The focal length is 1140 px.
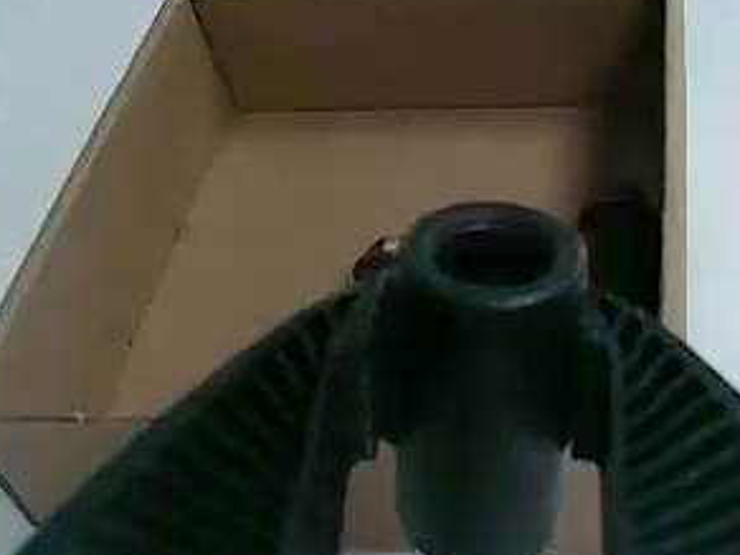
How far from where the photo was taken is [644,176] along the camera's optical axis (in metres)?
0.33

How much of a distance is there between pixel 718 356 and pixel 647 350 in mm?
175

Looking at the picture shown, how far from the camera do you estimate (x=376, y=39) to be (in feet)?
1.16

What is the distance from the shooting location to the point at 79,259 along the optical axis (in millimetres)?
307

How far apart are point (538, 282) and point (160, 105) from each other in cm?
23.9

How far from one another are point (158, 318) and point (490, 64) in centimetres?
12.3

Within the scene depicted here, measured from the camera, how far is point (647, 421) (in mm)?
107

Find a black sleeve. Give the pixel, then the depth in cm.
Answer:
(490,452), 12.8 cm

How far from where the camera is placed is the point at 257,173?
1.204ft

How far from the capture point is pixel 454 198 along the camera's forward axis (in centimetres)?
33.9

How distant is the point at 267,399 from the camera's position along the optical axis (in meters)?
0.11

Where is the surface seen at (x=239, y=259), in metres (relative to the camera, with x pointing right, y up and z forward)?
(-0.038, 0.006, 0.342)

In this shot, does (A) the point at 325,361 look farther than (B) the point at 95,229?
No

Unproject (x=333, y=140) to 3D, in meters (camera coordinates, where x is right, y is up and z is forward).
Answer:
(-0.012, 0.044, 0.370)

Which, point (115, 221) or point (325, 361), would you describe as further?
point (115, 221)

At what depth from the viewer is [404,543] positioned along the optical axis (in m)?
0.27

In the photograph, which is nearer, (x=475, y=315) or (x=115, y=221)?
(x=475, y=315)

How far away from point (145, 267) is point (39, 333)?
5.1 cm
